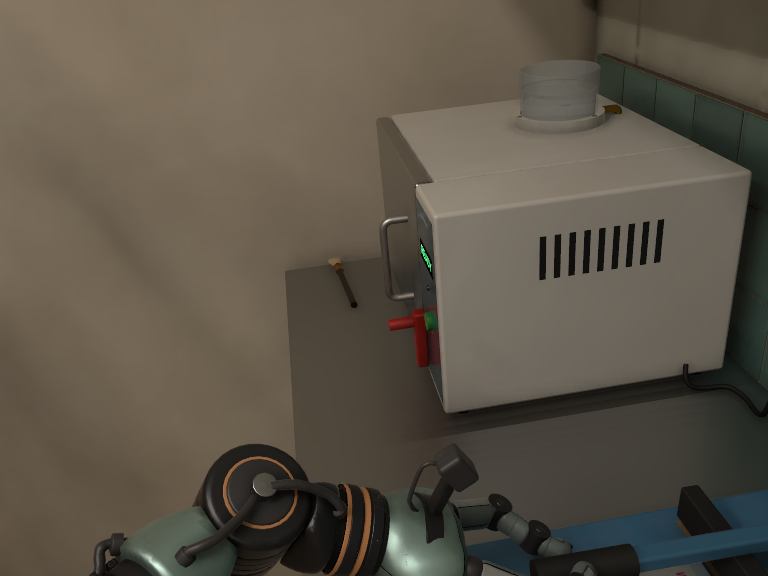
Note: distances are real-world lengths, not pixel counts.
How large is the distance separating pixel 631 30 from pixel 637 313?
19.13 inches

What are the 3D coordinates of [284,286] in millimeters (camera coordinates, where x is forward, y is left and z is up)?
(1297, 180, 3)

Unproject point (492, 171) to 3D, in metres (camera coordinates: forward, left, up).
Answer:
(0.813, -0.123, 0.132)

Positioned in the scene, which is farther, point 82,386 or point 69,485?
point 69,485

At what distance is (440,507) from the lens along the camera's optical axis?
472 mm

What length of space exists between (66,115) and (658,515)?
993 mm

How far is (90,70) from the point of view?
1089 millimetres

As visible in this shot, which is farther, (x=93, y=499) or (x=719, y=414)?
(x=93, y=499)

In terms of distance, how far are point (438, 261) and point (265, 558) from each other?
379 mm

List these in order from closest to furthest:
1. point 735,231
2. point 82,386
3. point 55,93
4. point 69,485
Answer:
point 735,231 → point 55,93 → point 82,386 → point 69,485

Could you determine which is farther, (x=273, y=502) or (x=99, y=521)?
(x=99, y=521)

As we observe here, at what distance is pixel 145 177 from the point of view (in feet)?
3.848

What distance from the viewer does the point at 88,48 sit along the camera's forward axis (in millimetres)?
1075

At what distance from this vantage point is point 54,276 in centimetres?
122.5

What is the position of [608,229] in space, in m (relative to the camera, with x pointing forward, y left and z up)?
(0.748, -0.234, 0.061)

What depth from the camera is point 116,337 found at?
1.293 m

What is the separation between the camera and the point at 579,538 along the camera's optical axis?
61.6 centimetres

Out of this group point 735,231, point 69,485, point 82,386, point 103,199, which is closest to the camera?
point 735,231

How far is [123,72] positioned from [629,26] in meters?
0.763

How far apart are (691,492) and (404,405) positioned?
35.9 cm

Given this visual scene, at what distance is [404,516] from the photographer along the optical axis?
18.58 inches

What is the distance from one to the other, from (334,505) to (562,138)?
611 millimetres

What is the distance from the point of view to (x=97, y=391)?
1336mm
